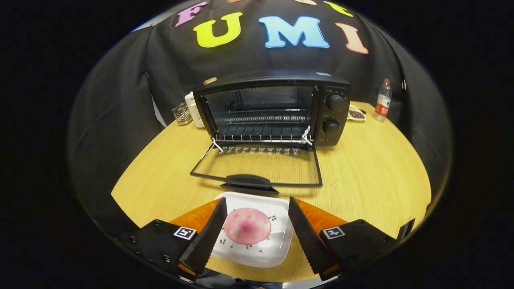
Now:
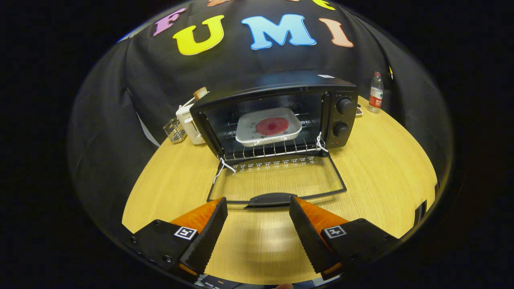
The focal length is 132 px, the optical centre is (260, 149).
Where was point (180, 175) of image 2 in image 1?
[177, 153]
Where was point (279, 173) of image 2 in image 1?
[264, 160]
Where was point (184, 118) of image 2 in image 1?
[191, 102]
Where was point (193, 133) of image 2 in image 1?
[197, 116]
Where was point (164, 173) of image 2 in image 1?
[164, 150]
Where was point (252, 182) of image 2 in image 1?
[237, 165]
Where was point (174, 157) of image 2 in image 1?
[175, 137]
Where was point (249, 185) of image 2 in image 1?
[234, 168]
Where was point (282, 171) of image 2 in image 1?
[267, 159]
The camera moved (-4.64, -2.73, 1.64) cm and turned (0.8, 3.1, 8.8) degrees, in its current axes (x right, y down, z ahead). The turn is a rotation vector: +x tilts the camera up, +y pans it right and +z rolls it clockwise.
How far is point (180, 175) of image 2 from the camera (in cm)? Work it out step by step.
In image 1: (177, 153)
Lens distortion: too large to triangulate
Estimated depth ≈ 34.6 cm
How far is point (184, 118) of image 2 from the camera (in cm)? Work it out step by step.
In image 1: (191, 102)
Lens distortion: too large to triangulate
Estimated depth ≈ 35.4 cm
